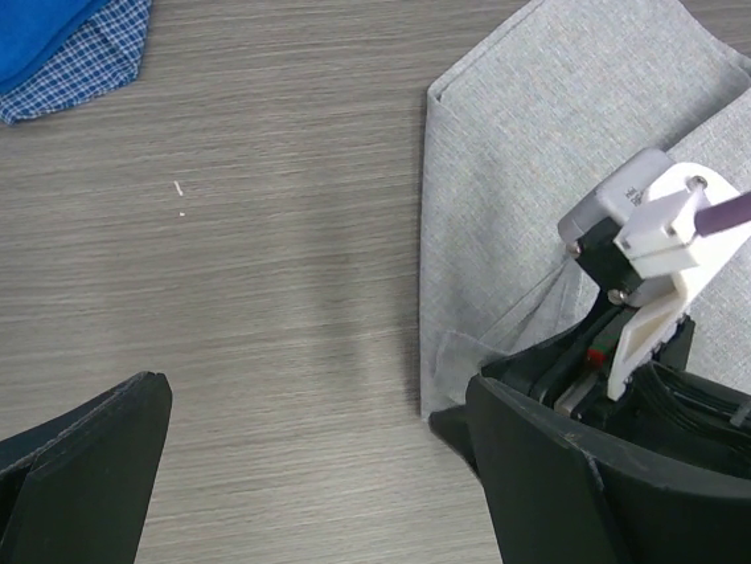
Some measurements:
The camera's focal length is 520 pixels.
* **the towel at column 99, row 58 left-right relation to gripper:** left
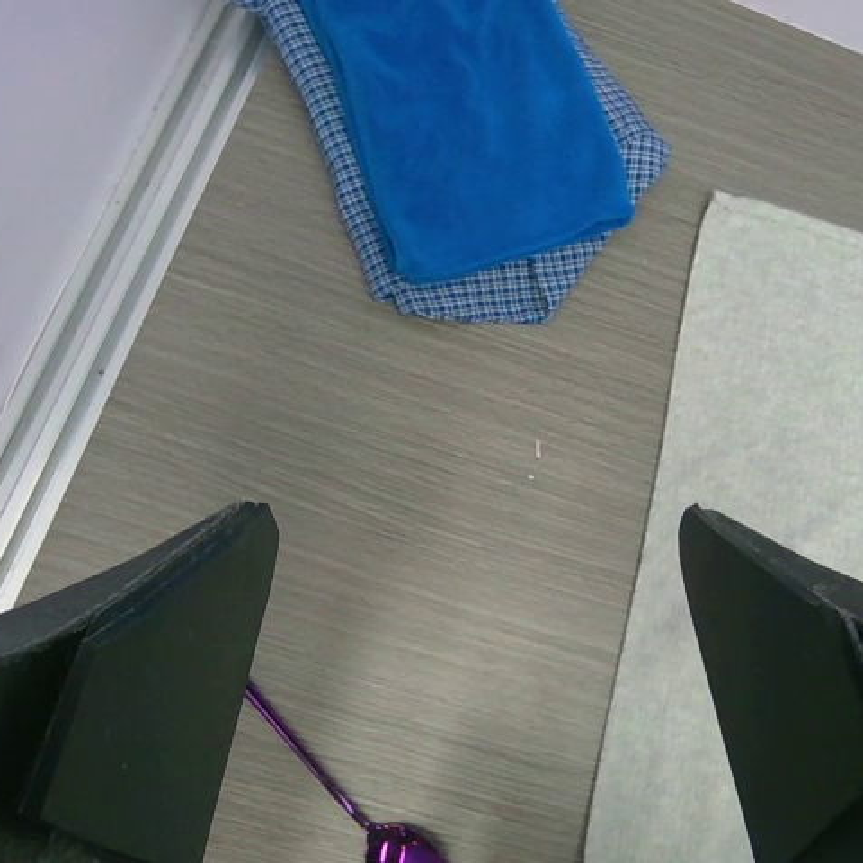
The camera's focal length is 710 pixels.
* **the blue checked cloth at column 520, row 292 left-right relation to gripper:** right
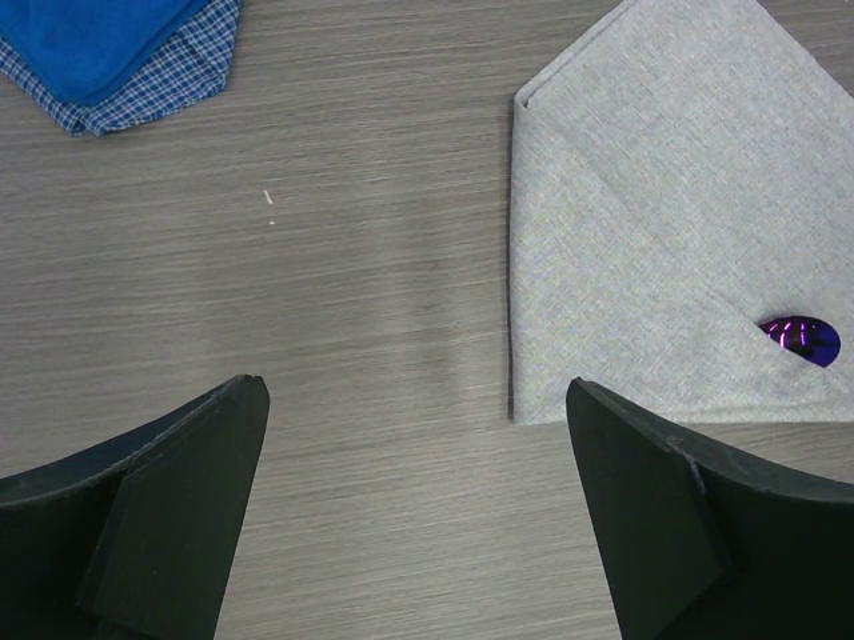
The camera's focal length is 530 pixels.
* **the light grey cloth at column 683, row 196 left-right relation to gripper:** right
